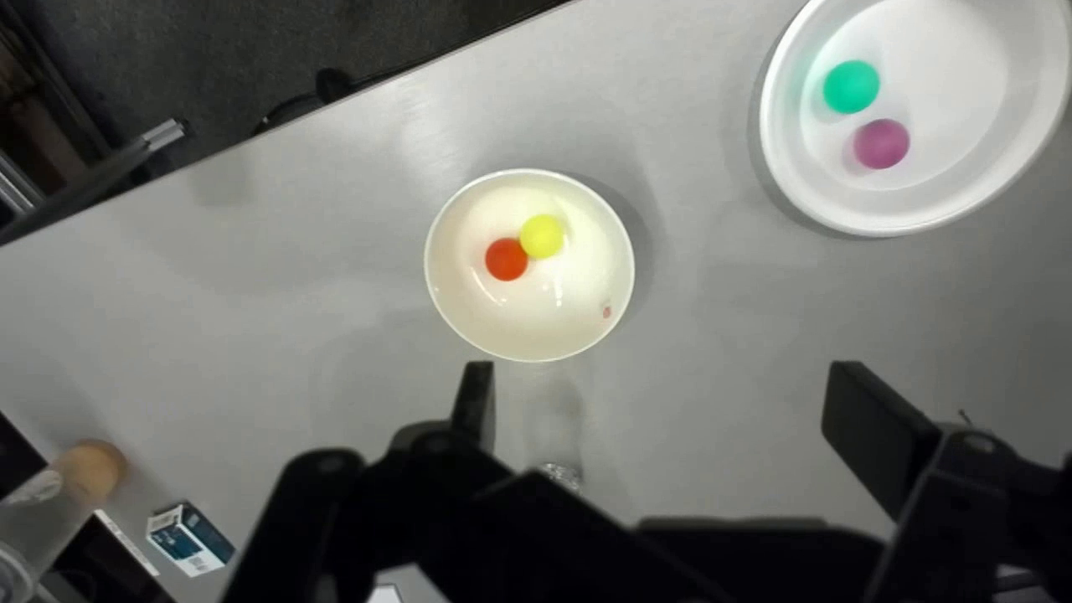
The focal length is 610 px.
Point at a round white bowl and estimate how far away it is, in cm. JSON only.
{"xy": [537, 331], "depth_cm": 56.8}
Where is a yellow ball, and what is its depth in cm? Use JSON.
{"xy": [545, 234], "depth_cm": 52.2}
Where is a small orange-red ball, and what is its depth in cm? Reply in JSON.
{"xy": [502, 261], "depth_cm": 54.5}
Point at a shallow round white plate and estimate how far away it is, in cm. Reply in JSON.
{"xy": [971, 92], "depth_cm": 48.6}
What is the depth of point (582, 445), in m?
0.689
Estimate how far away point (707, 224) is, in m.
0.559
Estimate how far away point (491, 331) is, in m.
0.566
